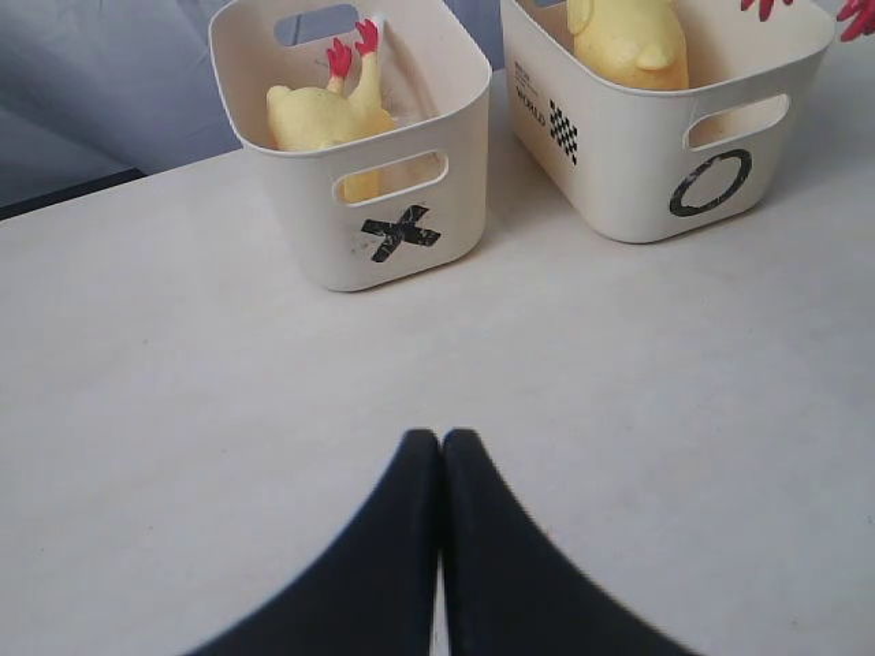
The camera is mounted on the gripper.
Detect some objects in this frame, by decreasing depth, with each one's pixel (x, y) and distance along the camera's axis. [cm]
1. white plastic bin: [435, 78], 58.2 cm
2. yellow rubber chicken: [641, 44], 49.1 cm
3. yellow rubber chicken: [302, 118], 48.8 cm
4. white plastic bin: [637, 166], 48.0 cm

